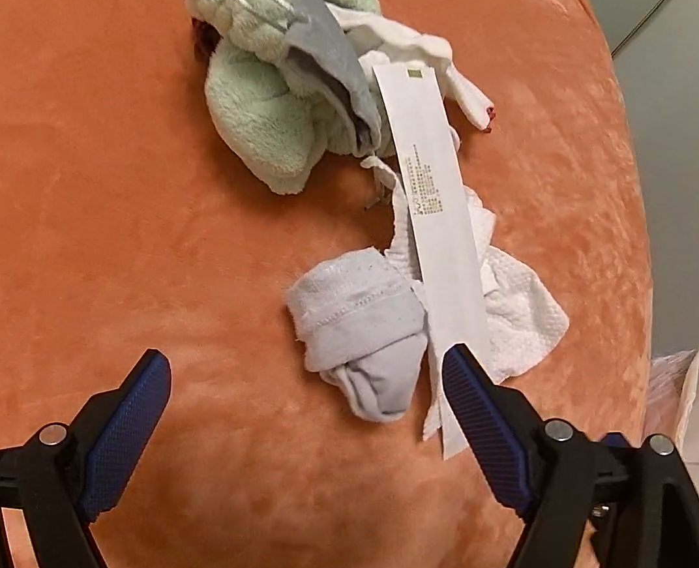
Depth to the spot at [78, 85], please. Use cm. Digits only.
17.5

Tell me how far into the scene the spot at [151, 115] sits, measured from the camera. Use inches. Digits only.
7.5

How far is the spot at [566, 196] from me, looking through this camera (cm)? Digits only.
31.0

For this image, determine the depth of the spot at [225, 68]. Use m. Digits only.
0.155

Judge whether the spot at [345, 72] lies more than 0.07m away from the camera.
yes

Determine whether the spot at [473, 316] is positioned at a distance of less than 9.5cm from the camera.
no

